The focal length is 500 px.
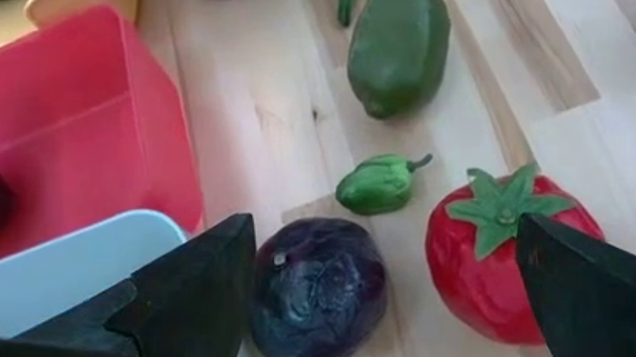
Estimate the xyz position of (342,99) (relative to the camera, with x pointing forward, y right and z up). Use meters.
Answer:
(0.284, 0.014, 0.045)

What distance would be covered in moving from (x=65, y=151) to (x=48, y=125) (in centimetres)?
2.5

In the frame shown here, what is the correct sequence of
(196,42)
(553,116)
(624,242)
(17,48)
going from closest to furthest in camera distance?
(624,242), (553,116), (17,48), (196,42)

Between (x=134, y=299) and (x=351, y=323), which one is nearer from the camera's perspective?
(x=134, y=299)

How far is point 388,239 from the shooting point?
0.251 m

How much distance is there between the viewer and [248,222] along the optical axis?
10.5 centimetres

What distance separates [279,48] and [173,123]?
3.16 inches

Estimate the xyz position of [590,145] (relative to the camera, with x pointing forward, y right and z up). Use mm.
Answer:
(238, 134, 16)

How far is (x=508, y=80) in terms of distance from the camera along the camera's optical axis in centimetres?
26.0

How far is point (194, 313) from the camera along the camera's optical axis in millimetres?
76

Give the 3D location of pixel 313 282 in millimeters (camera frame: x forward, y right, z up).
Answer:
(196, -2, -40)

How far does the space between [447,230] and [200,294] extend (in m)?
0.133

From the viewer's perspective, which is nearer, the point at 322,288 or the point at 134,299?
the point at 134,299

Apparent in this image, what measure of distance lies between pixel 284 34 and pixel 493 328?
0.211 meters

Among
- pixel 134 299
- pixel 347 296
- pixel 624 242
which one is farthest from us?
pixel 624 242

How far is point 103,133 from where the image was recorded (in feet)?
1.047

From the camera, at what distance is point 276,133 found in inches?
11.34

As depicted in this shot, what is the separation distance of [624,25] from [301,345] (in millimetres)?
230

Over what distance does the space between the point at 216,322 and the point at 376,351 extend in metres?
0.167

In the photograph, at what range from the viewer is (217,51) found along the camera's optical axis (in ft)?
1.044

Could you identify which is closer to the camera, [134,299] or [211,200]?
[134,299]

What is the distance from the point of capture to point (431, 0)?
241 millimetres

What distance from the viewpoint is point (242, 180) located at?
0.284m
